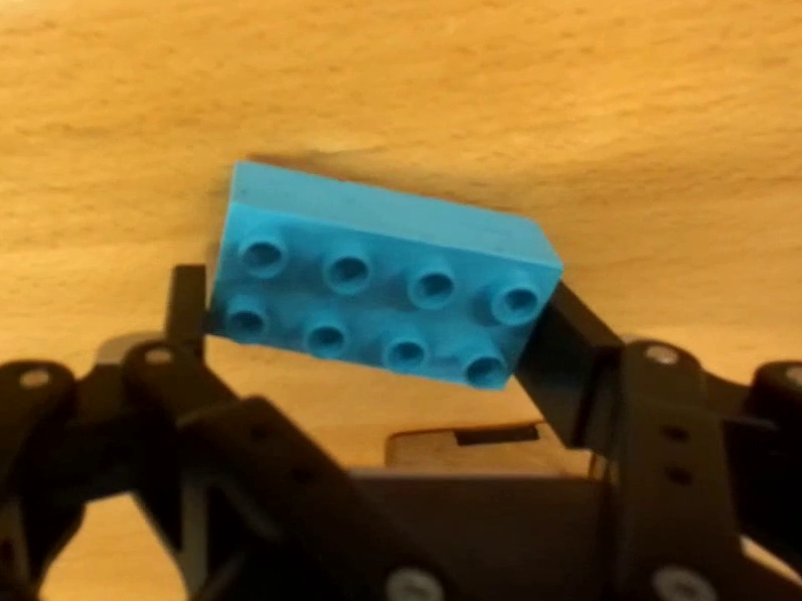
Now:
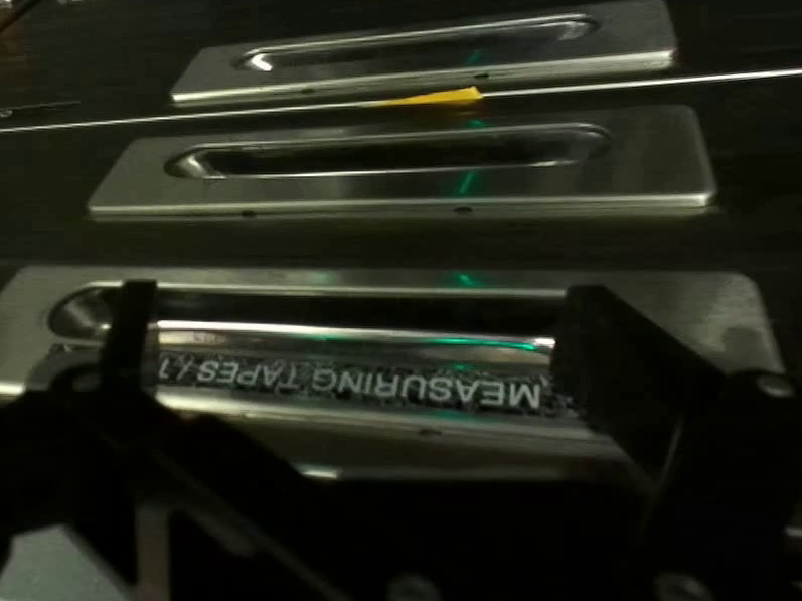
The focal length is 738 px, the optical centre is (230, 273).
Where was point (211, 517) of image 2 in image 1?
on the gripper
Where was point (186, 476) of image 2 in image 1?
on the gripper
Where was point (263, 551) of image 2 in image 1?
on the gripper
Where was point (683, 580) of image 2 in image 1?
on the gripper
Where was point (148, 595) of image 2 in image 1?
on the gripper
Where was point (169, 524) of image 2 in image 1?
on the gripper
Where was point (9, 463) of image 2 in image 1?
on the gripper
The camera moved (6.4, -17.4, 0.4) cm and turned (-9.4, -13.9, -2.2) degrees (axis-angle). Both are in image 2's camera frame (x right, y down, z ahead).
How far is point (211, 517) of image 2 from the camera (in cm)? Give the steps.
In image 1: it moves with the camera, so can't triangulate
Depth ≈ 8.4 cm
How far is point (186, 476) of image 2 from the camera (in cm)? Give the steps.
In image 1: it moves with the camera, so can't triangulate
Depth ≈ 8.6 cm
